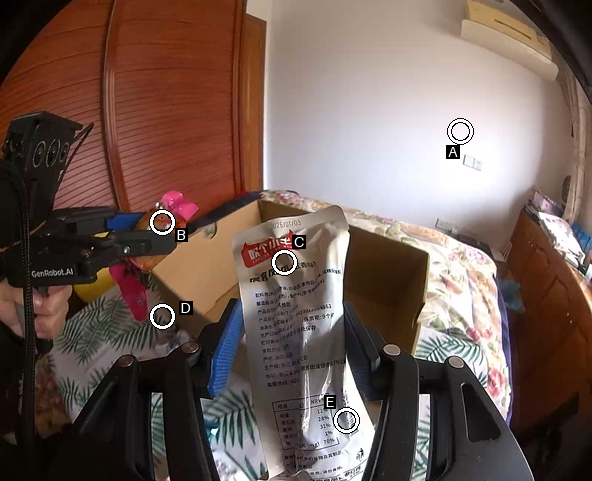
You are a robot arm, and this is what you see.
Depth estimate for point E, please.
Along the camera's viewing axis, point E is 8.3 centimeters out.
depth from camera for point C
From the lens, point C is about 12.3 centimeters away.
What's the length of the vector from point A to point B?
The vector from point A to point B has a length of 192.7 centimeters.
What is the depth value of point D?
The estimated depth of point D from the camera is 32.0 centimeters.
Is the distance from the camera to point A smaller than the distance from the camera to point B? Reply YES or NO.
NO
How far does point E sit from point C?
The vector from point C to point E has a length of 9.0 centimeters.
